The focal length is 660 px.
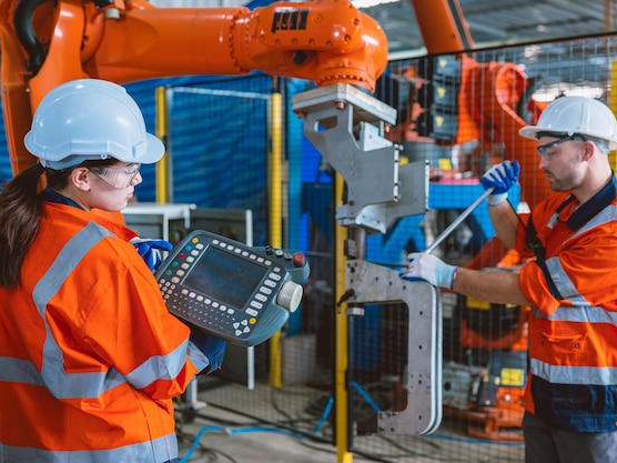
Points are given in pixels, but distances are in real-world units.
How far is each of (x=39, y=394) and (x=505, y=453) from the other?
12.4 ft

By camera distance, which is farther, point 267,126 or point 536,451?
point 267,126

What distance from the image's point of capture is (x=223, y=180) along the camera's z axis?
6733 mm

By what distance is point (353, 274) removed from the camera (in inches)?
123

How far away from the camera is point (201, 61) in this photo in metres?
3.15

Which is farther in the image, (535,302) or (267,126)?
(267,126)

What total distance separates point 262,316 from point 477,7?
42.8 ft

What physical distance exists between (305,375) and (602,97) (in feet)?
11.6

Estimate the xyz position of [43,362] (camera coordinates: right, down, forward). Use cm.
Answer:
(-71, 35, 176)

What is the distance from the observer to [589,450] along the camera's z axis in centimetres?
268

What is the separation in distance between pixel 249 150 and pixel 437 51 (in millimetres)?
2300

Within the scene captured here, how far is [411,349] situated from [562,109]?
1.25m

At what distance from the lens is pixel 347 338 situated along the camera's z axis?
13.2 feet

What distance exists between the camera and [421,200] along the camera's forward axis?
290cm

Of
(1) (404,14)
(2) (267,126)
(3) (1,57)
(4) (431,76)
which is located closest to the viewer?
(3) (1,57)

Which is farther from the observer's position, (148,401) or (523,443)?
(523,443)

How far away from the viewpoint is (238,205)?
6599 millimetres

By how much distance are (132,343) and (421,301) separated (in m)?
1.43

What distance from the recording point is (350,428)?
403 cm

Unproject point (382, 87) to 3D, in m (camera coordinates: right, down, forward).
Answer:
(0.53, -1.04, 4.72)

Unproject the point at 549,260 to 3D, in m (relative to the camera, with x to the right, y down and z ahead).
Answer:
(1.00, 0.12, 2.69)

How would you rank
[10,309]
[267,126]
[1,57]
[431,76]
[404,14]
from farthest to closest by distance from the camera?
[404,14] > [267,126] > [431,76] > [1,57] > [10,309]

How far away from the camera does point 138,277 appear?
5.74 ft
